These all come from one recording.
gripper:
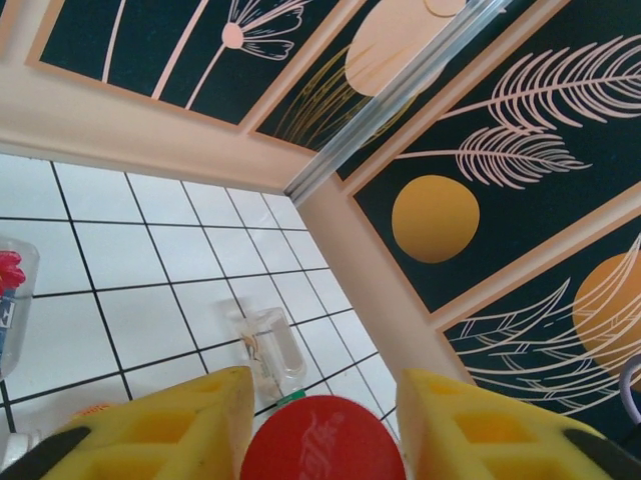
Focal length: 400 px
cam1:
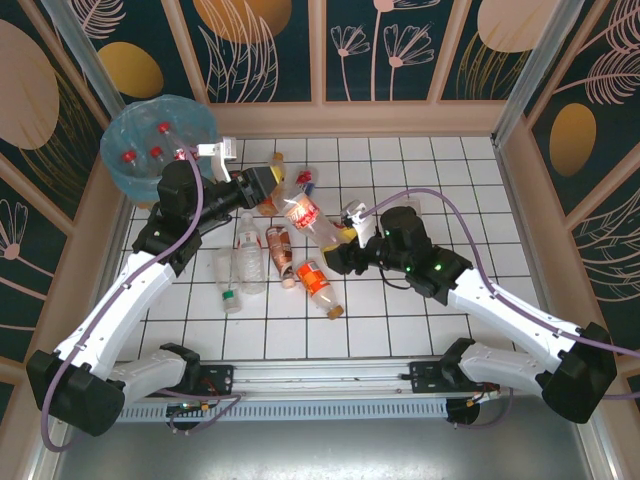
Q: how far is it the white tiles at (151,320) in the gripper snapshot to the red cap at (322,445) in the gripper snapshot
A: 17.6 inches.
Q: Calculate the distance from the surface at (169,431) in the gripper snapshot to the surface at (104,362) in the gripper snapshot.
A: 15.8 inches.
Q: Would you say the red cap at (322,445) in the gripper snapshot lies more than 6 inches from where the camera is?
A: Nope.
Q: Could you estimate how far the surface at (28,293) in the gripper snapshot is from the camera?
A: 15.6 inches.
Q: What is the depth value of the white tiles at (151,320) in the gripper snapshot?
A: 18.8 inches.
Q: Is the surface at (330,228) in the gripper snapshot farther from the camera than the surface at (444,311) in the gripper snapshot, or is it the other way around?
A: The surface at (330,228) in the gripper snapshot.
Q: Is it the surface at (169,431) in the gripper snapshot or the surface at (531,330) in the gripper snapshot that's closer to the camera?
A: The surface at (169,431) in the gripper snapshot.
